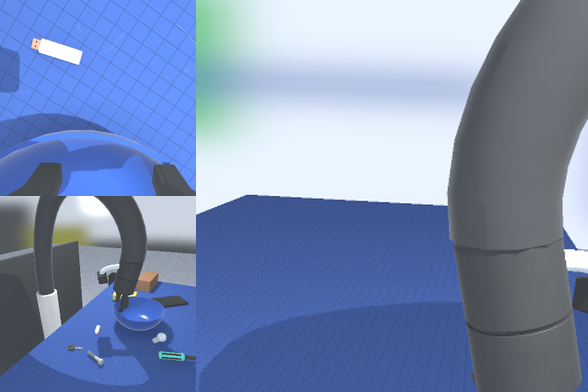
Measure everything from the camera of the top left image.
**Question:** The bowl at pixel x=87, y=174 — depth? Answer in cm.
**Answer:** 15.5

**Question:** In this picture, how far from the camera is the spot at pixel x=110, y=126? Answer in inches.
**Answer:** 6.1

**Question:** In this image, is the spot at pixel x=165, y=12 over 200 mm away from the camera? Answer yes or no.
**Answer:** No

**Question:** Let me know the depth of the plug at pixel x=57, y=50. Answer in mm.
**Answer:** 143

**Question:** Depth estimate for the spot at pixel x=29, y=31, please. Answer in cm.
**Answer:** 14.7

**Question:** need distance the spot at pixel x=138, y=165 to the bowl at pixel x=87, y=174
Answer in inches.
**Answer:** 1.9

